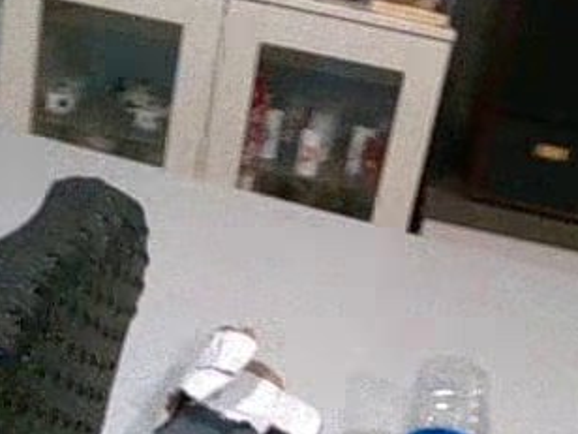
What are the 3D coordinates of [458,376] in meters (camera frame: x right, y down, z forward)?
(0.090, 0.084, 0.405)

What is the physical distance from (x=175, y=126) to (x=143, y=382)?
2.436ft

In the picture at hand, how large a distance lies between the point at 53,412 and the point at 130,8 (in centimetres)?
107.3

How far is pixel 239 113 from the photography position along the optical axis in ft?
3.675

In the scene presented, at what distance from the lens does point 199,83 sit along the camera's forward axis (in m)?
1.110

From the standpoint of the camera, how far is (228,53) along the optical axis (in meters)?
1.089

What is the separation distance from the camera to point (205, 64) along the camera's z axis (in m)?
1.098

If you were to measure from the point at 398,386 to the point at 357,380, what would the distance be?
0.027 metres

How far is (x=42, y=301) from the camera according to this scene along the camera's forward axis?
0.234 ft

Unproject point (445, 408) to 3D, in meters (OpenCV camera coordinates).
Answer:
(0.077, 0.093, 0.376)

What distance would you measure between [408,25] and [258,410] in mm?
762

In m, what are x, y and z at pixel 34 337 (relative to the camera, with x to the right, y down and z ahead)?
(-0.022, 0.010, 0.070)

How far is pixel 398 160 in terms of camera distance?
1.116m

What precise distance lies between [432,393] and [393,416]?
6.7cm

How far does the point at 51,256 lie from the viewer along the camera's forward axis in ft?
0.252

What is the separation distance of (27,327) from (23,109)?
3.819 ft

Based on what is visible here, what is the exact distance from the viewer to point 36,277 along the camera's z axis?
73 millimetres

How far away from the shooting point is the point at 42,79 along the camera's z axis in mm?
1153
